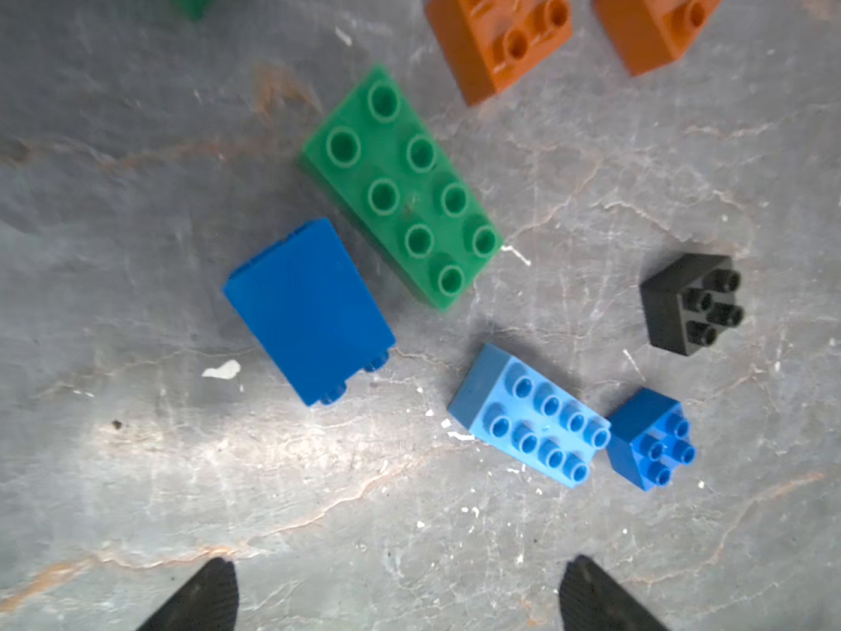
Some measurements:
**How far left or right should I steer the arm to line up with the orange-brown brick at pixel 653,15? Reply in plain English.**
From here, 3.4 inches right.

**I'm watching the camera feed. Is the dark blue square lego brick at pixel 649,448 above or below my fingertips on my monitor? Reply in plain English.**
The dark blue square lego brick at pixel 649,448 appears above the fingertips in the 2D image.

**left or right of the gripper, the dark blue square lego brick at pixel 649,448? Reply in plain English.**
From what I can see, right.

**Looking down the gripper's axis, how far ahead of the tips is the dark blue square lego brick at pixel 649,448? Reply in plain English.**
Around 3.1 inches to go.

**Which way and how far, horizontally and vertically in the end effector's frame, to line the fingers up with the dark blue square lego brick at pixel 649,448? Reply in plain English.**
Shift 4.5 inches right and 1.2 inches down.

